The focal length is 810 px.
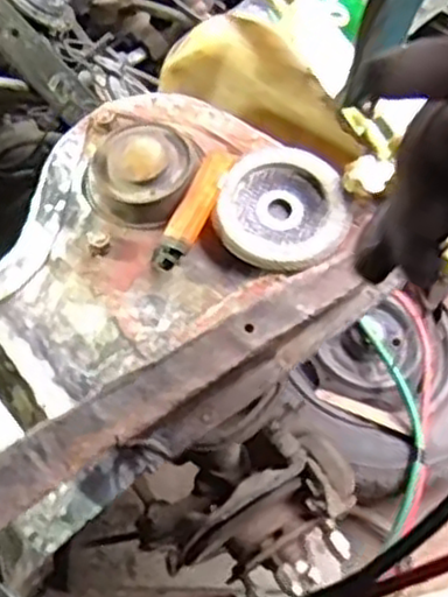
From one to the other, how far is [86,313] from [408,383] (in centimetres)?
107.6

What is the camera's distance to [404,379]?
1.487 metres

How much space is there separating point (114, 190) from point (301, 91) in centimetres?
15.5

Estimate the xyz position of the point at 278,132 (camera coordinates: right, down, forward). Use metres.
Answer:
(0.039, -0.123, 0.596)

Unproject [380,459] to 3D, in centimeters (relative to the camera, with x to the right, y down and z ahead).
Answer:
(25.1, 25.9, 139.6)

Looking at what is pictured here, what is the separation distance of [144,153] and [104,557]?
3.056 feet

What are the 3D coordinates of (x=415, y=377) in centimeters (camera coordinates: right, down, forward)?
(33.2, 13.3, 149.9)

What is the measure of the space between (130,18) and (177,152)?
0.422 m

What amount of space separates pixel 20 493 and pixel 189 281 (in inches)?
6.48

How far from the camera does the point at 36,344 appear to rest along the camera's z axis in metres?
0.493

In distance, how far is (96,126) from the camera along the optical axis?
54.4 cm

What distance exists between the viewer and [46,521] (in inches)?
17.76

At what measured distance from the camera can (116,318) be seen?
0.491 m

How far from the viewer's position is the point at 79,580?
1341mm

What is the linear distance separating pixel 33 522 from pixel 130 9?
60.2 centimetres

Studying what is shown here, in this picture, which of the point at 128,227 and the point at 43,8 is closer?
the point at 128,227

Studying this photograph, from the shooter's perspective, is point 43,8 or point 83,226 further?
point 43,8

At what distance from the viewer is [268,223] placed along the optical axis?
1.657 feet

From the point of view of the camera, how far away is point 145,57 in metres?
0.842

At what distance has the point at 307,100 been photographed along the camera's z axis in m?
0.564
